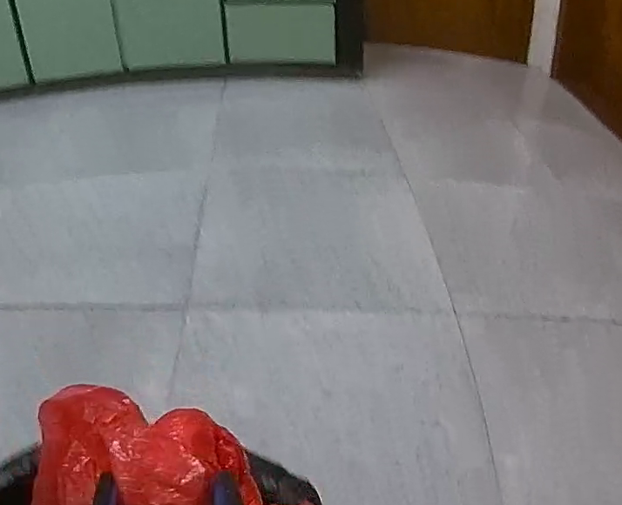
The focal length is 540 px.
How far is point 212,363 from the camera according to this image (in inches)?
32.52

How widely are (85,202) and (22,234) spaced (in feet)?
0.566

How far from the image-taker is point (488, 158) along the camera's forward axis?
4.811 ft

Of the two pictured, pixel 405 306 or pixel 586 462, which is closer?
pixel 586 462

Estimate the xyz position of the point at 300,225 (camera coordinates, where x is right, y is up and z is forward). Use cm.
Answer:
(-2.0, 5.6, 113.7)

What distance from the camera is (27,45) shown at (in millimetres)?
1656

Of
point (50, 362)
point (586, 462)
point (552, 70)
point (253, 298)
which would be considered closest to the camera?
point (586, 462)

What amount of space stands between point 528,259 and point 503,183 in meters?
0.315

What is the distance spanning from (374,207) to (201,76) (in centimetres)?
94.7

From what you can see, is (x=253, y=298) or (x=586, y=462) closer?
(x=586, y=462)

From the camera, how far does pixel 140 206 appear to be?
3.832 ft

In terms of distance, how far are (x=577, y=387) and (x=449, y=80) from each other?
143.1 cm

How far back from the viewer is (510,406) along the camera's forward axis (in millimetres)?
805

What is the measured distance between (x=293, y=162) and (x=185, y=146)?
300mm

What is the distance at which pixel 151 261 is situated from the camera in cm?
101.7

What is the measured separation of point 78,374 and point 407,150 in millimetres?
1044

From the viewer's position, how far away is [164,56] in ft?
5.776

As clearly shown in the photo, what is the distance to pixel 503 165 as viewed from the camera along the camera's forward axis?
4.753 ft

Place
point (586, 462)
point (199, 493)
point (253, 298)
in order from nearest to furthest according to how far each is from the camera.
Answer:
point (199, 493), point (586, 462), point (253, 298)

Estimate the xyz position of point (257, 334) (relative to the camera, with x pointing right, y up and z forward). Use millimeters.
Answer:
(-89, -137, 883)

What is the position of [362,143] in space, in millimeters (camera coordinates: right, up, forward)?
(152, 302, 1465)

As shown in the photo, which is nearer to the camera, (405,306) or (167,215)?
(405,306)

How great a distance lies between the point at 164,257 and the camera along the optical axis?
3.380 feet
